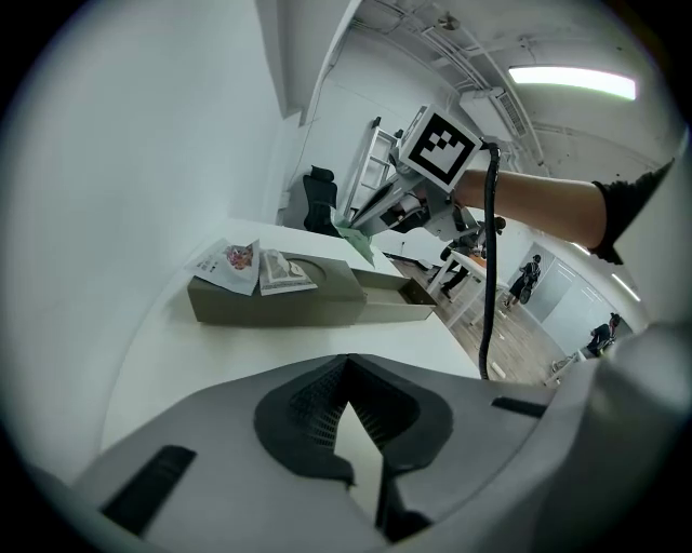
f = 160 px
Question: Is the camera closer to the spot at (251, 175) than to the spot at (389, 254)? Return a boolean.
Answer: true

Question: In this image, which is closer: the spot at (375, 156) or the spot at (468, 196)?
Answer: spot at (468, 196)

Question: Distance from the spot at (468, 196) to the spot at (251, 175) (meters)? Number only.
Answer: 0.869

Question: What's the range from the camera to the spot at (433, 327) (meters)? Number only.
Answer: 0.367

